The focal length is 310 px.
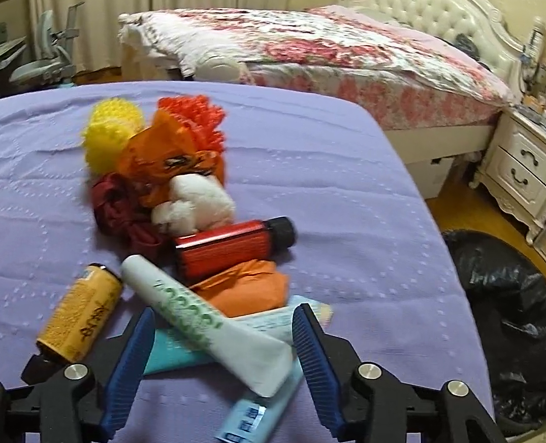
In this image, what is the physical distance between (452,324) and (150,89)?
1.380 feet

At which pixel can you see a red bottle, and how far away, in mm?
(229, 246), 161 mm

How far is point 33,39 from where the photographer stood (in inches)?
67.06

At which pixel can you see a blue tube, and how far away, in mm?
(259, 408), 109 mm

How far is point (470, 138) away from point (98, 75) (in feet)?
9.37

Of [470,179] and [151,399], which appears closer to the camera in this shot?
[151,399]

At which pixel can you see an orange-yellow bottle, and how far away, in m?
(82,317), 0.116 m

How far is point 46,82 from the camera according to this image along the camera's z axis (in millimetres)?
1589

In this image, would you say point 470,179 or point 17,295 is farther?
point 470,179

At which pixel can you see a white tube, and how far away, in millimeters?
[209, 319], 124 millimeters

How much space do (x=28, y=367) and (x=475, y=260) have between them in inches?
18.17

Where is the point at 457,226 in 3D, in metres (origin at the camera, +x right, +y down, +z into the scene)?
(0.877, 0.015, 1.296)

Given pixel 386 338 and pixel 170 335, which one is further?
pixel 386 338

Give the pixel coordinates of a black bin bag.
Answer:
(513, 328)

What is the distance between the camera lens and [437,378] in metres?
0.14

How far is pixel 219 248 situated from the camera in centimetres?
15.9

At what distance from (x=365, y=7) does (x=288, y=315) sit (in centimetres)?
275.9

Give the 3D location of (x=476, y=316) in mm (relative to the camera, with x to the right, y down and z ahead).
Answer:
(284, 124, 349)

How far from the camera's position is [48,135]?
0.27 metres

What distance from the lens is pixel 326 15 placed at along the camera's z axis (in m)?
2.00

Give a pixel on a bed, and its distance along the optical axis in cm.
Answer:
(324, 53), 71.2 cm

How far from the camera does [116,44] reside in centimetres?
219.0

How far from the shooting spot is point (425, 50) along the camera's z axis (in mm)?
1364
